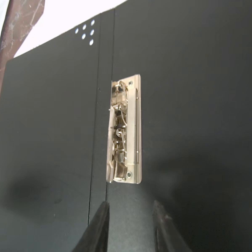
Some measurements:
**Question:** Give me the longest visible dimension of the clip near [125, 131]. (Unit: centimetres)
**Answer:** 10.1cm

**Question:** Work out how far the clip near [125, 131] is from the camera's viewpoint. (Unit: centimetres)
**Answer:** 14.2cm

